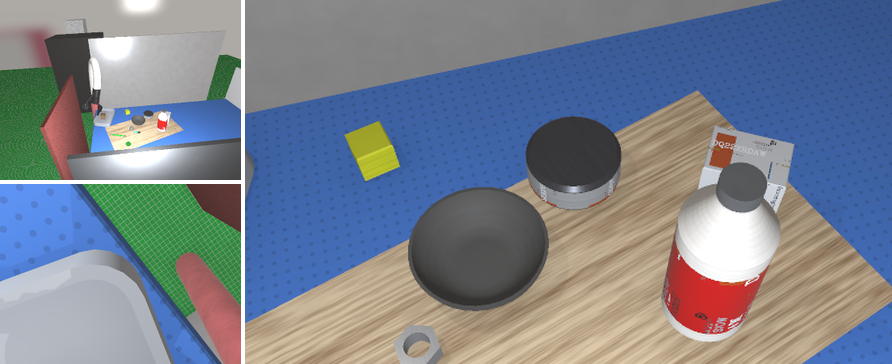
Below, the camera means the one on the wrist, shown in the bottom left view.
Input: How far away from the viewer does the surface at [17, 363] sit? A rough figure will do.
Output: Roughly 223mm from the viewpoint.
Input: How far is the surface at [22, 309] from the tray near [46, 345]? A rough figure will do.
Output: 26mm
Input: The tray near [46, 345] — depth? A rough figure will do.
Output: It's roughly 220mm from the lens.
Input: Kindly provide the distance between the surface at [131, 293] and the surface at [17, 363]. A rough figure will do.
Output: ~90mm
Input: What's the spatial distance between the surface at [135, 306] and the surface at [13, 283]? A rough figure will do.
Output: approx 64mm
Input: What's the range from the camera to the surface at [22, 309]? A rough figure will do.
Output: The camera is 213mm from the surface at [22, 309].
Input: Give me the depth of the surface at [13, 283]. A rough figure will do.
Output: The depth is 194mm.
